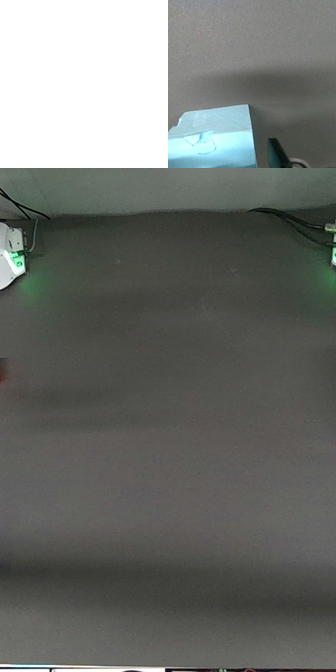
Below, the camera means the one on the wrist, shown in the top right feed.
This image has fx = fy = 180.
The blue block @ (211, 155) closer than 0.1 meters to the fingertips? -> yes
